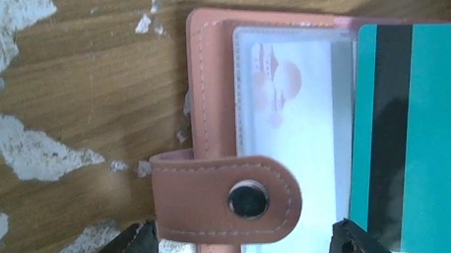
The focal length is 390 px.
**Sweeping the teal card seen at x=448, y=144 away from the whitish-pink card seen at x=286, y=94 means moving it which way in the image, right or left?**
right

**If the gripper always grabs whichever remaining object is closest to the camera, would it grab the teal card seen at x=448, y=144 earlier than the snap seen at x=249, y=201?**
no

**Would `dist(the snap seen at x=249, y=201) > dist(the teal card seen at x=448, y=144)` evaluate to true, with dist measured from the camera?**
no

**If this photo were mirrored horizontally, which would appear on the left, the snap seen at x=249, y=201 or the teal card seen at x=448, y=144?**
the teal card

